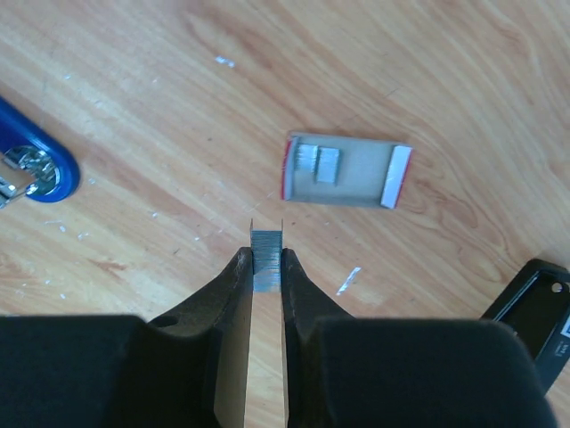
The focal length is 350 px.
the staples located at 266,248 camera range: 15 cm
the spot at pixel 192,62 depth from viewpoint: 17 cm
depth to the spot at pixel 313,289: 10 cm
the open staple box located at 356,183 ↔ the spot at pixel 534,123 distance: 10 cm
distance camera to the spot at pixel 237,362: 9 cm
